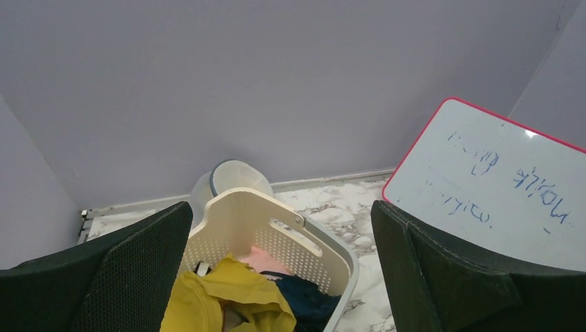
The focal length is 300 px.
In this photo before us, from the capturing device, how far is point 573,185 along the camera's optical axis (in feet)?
1.785

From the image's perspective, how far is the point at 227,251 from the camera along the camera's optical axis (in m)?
0.571

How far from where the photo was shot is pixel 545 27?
709 millimetres

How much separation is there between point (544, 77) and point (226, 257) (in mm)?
910

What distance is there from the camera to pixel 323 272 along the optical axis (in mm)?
508

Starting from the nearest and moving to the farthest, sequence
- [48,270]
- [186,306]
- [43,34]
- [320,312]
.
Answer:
[48,270]
[186,306]
[320,312]
[43,34]

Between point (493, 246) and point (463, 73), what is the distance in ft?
1.369

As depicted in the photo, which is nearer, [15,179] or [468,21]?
[15,179]

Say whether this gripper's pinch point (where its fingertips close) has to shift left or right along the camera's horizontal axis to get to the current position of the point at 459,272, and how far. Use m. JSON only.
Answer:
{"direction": "right", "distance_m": 0.047}

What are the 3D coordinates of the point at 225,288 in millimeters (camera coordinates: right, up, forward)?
(-96, -163, 408)

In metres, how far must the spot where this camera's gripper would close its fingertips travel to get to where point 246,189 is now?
0.381

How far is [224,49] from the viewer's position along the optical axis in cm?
56.1

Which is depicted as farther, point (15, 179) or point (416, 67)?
point (416, 67)

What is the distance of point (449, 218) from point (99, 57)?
2.519 ft

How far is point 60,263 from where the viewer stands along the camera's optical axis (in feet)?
0.232

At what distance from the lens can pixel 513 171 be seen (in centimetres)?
60.6

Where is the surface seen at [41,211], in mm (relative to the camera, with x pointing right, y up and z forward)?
(-495, -81, 576)

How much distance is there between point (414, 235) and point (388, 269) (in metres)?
0.034

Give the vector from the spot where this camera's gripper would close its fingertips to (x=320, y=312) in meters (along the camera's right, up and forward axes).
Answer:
(0.044, -0.195, 0.295)

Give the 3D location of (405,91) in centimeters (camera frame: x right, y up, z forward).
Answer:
(26.7, 19.1, 72.9)

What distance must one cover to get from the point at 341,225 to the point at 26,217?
625 mm

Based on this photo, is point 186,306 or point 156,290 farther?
point 186,306

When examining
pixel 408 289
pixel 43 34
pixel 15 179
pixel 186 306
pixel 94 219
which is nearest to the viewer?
pixel 408 289

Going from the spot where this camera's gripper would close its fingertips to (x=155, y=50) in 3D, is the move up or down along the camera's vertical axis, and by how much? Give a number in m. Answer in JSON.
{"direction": "up", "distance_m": 0.231}

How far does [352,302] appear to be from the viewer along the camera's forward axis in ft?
1.907

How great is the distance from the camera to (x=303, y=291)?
1.689 ft

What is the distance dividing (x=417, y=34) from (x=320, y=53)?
0.216 metres
